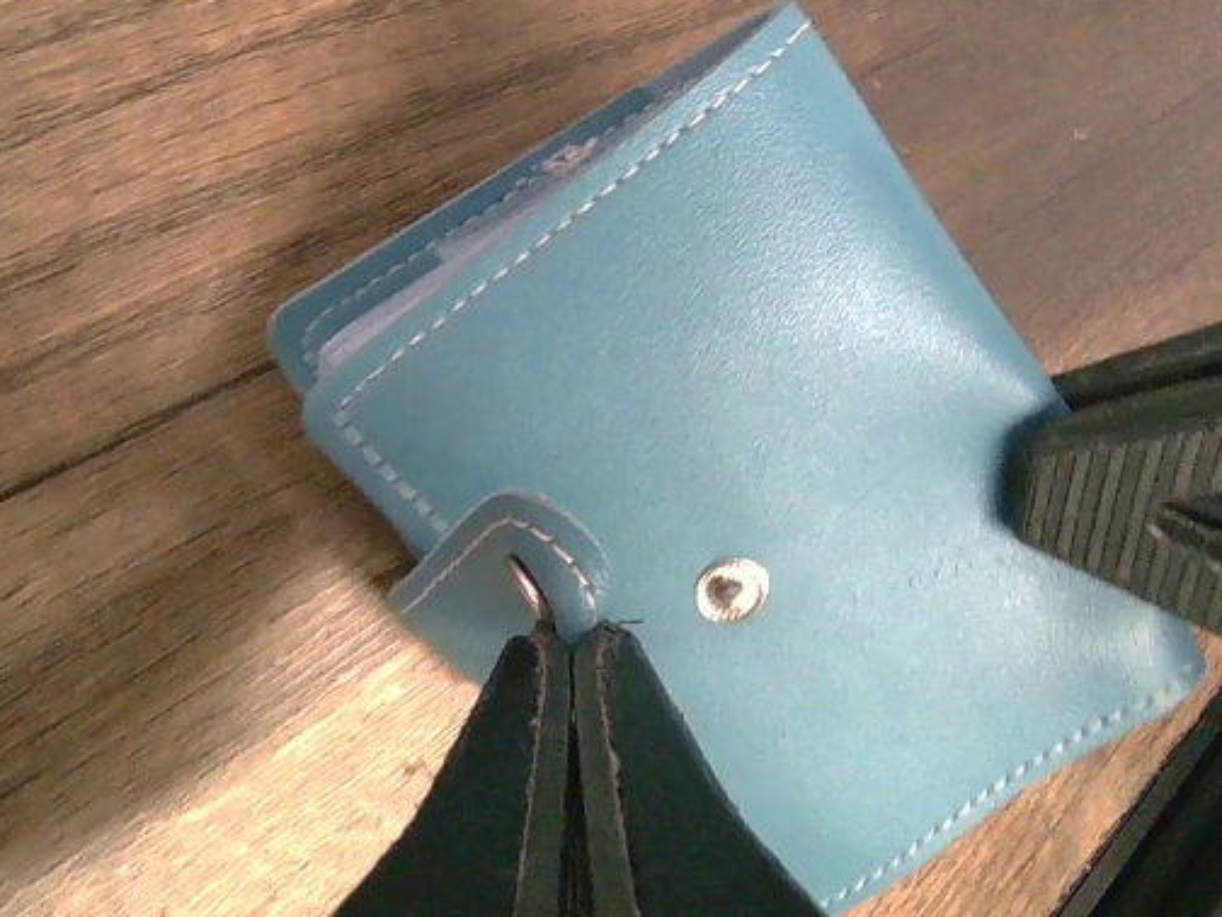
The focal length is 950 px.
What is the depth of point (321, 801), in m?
0.12
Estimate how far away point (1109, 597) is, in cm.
12.0
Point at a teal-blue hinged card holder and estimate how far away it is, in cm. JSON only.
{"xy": [694, 340], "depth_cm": 10.4}
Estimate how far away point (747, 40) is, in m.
0.10
